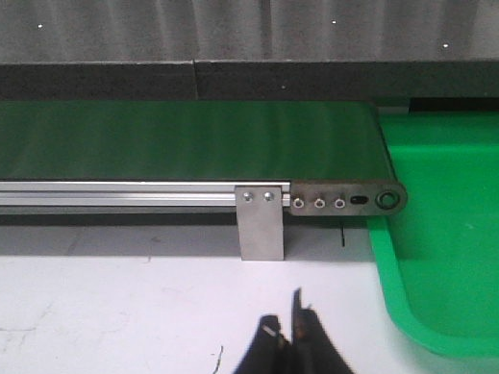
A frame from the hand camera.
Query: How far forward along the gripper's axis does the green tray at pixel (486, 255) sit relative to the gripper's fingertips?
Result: 23.6 cm
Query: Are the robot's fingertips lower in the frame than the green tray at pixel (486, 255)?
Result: yes
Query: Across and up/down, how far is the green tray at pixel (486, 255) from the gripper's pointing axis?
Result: 15.3 cm to the right and 8.3 cm down
